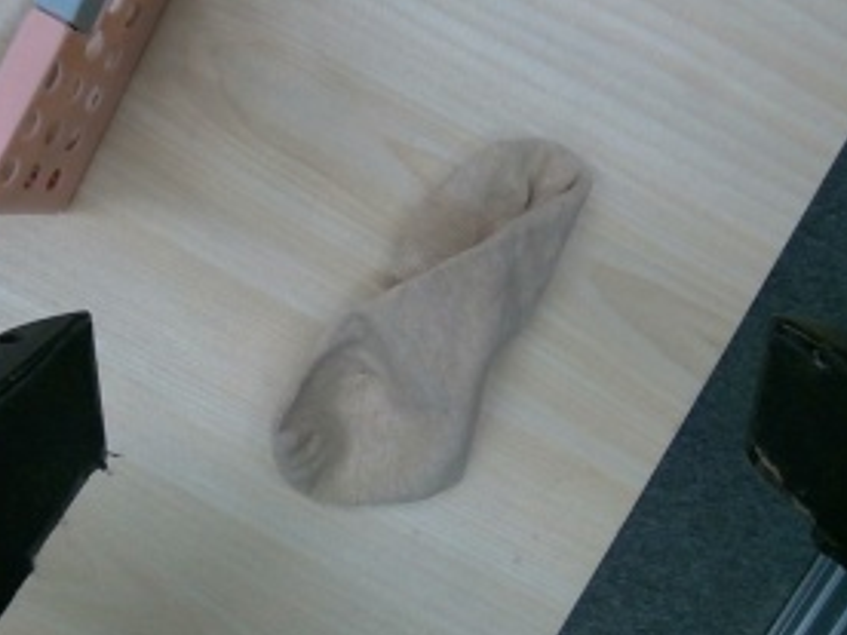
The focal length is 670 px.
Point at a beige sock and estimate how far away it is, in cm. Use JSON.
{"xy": [379, 421], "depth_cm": 24.3}
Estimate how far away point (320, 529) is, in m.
0.251
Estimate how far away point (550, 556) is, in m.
0.249
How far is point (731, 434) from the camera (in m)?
0.900
